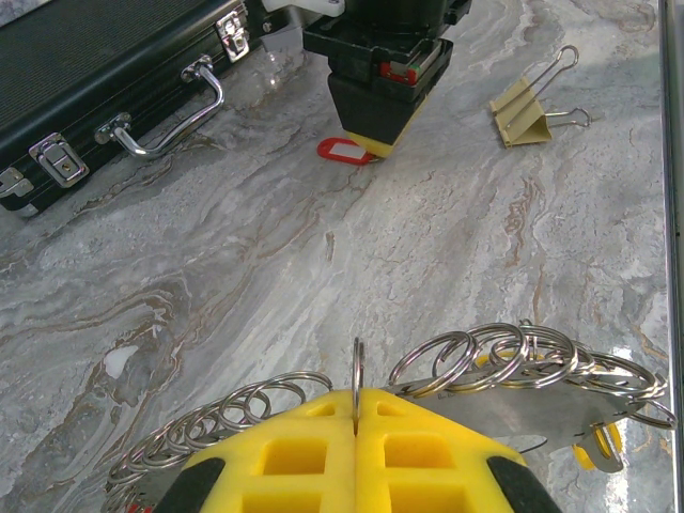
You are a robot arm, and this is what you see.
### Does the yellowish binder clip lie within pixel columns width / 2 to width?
yes

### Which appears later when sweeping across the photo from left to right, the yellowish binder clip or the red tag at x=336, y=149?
the yellowish binder clip

